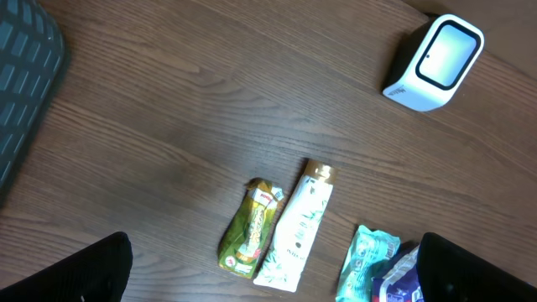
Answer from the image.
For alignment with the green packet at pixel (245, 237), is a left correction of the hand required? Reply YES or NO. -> YES
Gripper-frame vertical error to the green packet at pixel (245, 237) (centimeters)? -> down: 20.3 cm
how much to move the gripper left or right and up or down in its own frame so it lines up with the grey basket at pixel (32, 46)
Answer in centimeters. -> left: 25.3 cm, up: 4.7 cm
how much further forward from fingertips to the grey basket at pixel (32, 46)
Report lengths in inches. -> roughly 9.3 in
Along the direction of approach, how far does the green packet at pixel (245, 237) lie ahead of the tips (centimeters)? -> roughly 21.8 cm
